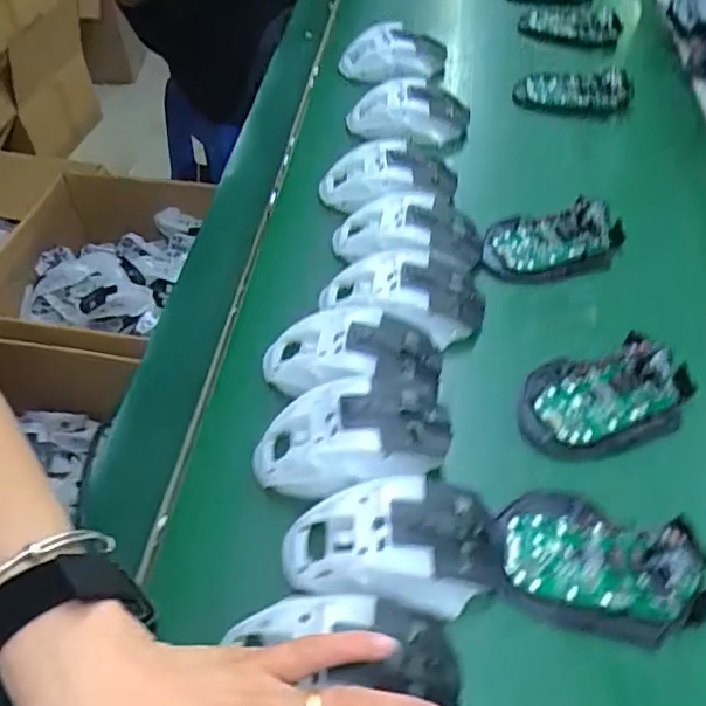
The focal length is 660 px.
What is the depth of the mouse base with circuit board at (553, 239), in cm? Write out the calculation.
Edges: (481, 262), (622, 223)
Real span: about 11.5 cm
Span in the image = sqrt((622 - 481)^2 + (262 - 223)^2) = 146 px
Distance = focal length * real span / span in the image = 660 * 11.5 / 146 = 52.0 cm
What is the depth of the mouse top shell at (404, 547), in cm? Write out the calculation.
Edges: (285, 533), (500, 574)
Real span: about 11.6 cm
Span in the image = sqrt((500 - 285)^2 + (574 - 533)^2) = 219 px
Distance = focal length * real span / span in the image = 660 * 11.6 / 219 = 35.0 cm
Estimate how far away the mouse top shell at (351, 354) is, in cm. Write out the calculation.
Edges: (261, 368), (440, 353)
Real span: about 11.7 cm
Span in the image = sqrt((440 - 261)^2 + (368 - 353)^2) = 180 px
Distance = focal length * real span / span in the image = 660 * 11.7 / 180 = 42.9 cm
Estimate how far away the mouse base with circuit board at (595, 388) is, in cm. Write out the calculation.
Edges: (519, 429), (688, 369)
Real span: about 11.5 cm
Span in the image = sqrt((688 - 519)^2 + (429 - 369)^2) = 179 px
Distance = focal length * real span / span in the image = 660 * 11.5 / 179 = 42.4 cm
